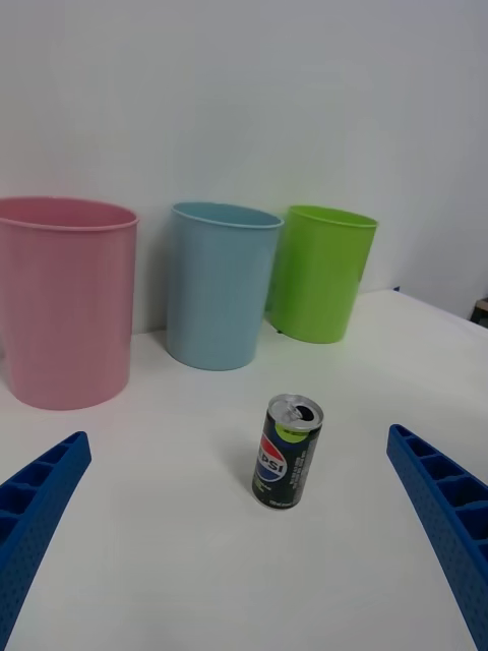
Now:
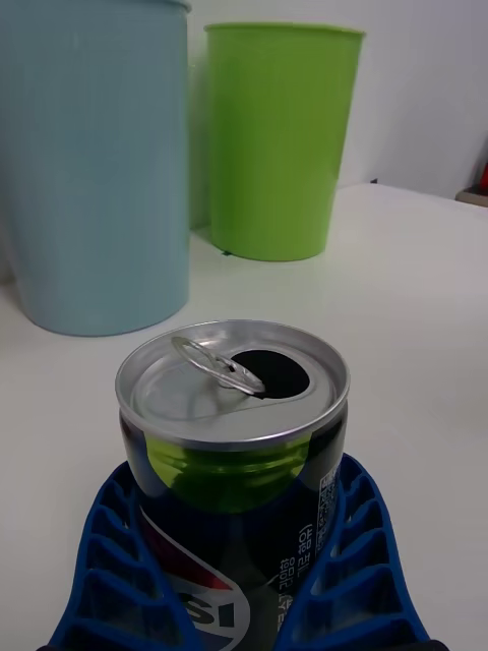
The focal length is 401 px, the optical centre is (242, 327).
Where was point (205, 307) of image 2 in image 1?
[265, 363]
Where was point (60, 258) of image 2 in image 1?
[201, 328]
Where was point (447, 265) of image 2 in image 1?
[422, 361]
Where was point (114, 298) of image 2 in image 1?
[221, 351]
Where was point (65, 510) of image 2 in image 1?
[201, 439]
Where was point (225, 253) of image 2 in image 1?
[278, 332]
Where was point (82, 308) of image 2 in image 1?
[204, 354]
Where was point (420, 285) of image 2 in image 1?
[397, 371]
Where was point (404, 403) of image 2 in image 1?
[361, 428]
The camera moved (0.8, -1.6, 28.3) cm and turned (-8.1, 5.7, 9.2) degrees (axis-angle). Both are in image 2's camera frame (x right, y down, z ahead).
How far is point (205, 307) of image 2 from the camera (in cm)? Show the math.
Match in image 1: (265, 363)
Lens distortion: small
Corrected for the turn = (265, 363) rotated by (8.1, -5.7, -9.2) degrees = (226, 305)
Parallax in x = 226 - 205 = 21 px
Pixels from centre = 226 - 242 = -16 px
Depth = (focal length · move right - pixels from centre · move ahead) / parallax = (401 · 0.8 - (-16) · 28.3) / 21 = (320.8 - (-452.8)) / 21 = 773.6 / 21 = 36.8 cm
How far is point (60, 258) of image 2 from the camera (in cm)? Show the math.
Match in image 1: (201, 328)
Lens distortion: small
Corrected for the turn = (201, 328) rotated by (8.1, -5.7, -9.2) degrees = (156, 281)
Parallax in x = 156 - 60 = 96 px
Pixels from centre = 156 - 242 = -86 px
Depth = (focal length · move right - pixels from centre · move ahead) / parallax = (401 · 0.8 - (-86) · 28.3) / 96 = (320.8 - (-2433.8)) / 96 = 2754.6 / 96 = 28.7 cm
